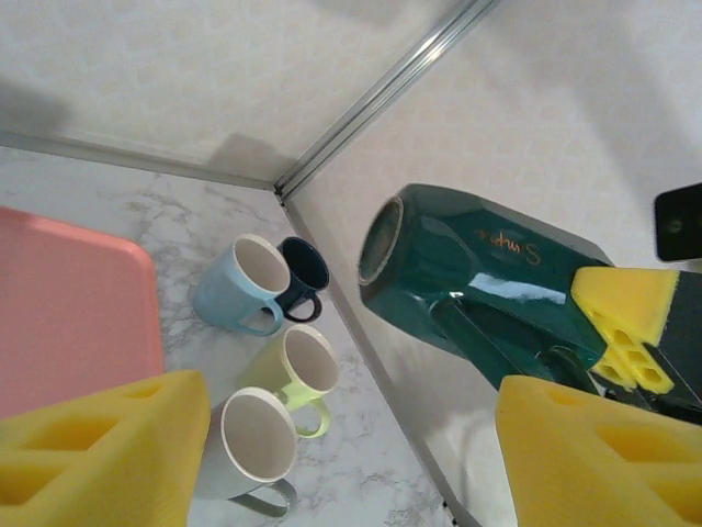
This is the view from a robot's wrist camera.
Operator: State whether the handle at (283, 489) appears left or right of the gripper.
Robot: Left!
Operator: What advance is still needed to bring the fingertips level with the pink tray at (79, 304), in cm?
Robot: Approx. 26.8 cm.
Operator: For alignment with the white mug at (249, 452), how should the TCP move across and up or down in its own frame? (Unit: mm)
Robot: Aligning the claw with the white mug at (249, 452) in the gripper's frame takes 96 mm to the left and 272 mm down.
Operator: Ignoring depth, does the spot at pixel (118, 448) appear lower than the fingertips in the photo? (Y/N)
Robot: Y.
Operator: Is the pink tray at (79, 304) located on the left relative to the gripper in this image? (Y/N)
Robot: Y
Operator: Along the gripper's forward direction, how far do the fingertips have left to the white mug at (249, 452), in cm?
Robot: The white mug at (249, 452) is 18.4 cm ahead.
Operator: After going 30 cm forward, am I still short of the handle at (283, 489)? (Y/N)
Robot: N
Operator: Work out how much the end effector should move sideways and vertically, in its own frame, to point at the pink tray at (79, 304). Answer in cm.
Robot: The gripper should go 27.0 cm to the left and 16.9 cm down.
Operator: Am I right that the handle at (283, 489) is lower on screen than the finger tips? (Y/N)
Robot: Y.
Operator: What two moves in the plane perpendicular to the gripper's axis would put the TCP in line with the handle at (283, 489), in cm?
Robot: Aligning the claw with the handle at (283, 489) in gripper coordinates takes 6.1 cm to the left and 28.0 cm down.
